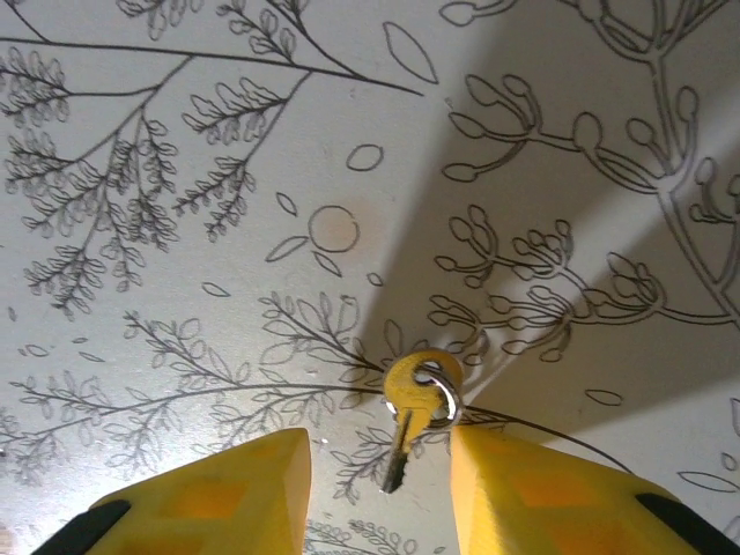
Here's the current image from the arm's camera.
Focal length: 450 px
lens-to-brass key at pixel (415, 405) distance ... 9 cm
sensor-to-point (156, 245) distance ... 9 cm
point (671, 449) camera range ... 8 cm
distance from point (156, 245) to the brass key at pixel (415, 405) ... 6 cm
depth to point (507, 370) ... 8 cm
point (622, 437) to point (507, 370) straight line ... 3 cm
point (452, 152) distance from lens ... 7 cm
